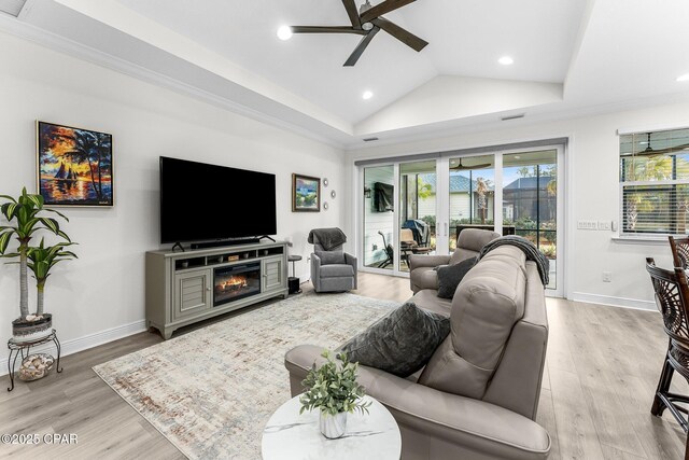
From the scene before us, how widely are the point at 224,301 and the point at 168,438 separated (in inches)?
75.3

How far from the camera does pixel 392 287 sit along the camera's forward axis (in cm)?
498

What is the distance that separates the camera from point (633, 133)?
3842 millimetres

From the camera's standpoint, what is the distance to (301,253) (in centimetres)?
522

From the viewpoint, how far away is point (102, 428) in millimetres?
1739

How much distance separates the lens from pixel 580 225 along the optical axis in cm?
418

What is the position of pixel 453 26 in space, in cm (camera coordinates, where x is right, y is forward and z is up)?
(120, 326, 223)

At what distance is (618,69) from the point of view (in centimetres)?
299

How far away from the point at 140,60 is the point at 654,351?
5435mm

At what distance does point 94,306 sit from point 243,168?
2290 mm

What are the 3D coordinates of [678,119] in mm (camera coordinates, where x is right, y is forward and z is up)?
(4095, 3645, 1358)

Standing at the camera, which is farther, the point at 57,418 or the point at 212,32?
the point at 212,32

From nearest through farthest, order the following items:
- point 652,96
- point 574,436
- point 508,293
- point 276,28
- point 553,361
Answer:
point 508,293 < point 574,436 < point 553,361 < point 276,28 < point 652,96

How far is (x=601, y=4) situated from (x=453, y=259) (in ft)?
7.96

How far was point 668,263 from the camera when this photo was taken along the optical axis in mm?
3693

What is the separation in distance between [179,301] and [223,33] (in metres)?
2.69

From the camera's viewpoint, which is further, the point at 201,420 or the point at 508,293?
the point at 201,420

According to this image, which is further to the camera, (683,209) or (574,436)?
(683,209)

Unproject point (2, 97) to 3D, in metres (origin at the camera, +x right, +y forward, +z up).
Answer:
(-2.61, 2.28, 1.01)

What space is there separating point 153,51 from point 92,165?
1.17m

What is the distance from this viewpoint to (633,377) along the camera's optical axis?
2246 millimetres

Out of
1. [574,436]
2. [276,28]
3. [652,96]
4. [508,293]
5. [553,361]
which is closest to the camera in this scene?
[508,293]

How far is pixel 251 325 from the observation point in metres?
3.23
